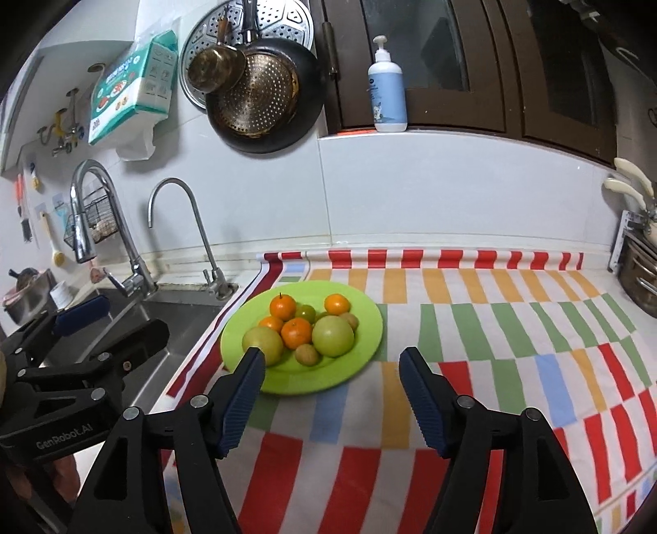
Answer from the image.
Question: what depth is the green plate at [361, 341] at
(A) 303 mm
(B) 154 mm
(C) 40 mm
(D) 79 mm
Answer: A

Question: The green plate at [361, 341] from the surface at [393, 122], distance?
(A) 583 mm
(B) 353 mm
(C) 964 mm
(D) 1592 mm
Answer: B

Question: From where the camera is, is the surface at [204, 288] the more distant one compared to the surface at [365, 203]?
(A) Yes
(B) No
Answer: A

